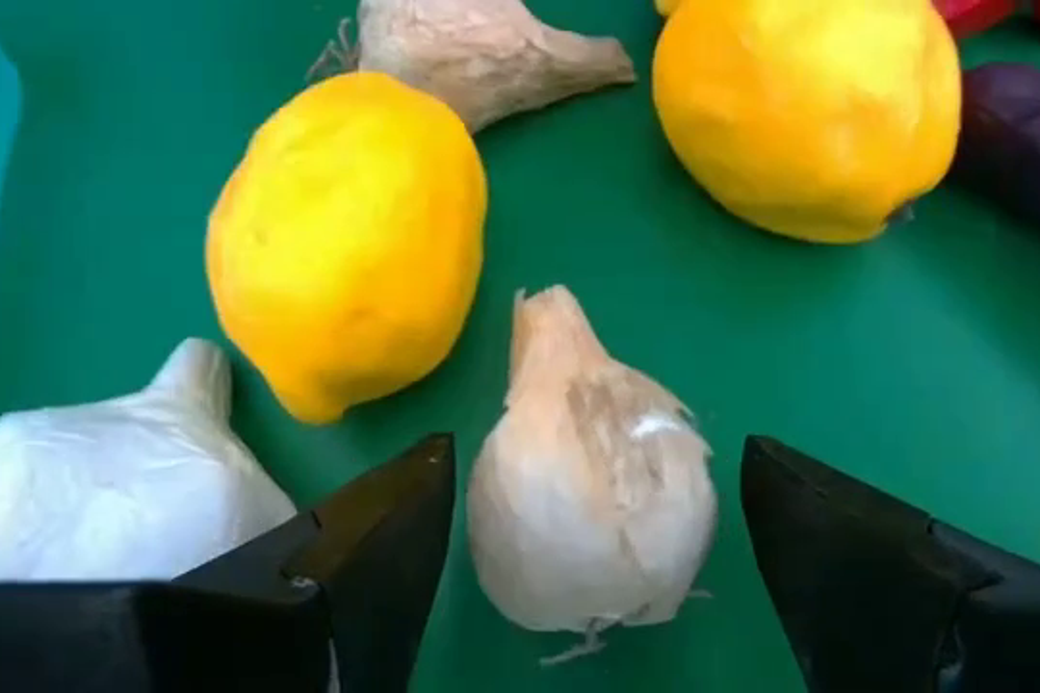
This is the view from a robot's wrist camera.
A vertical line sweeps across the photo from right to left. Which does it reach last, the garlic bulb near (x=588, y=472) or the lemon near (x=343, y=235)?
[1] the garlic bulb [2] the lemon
[2]

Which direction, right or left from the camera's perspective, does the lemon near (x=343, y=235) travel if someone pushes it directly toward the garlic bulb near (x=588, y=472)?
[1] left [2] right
[2]

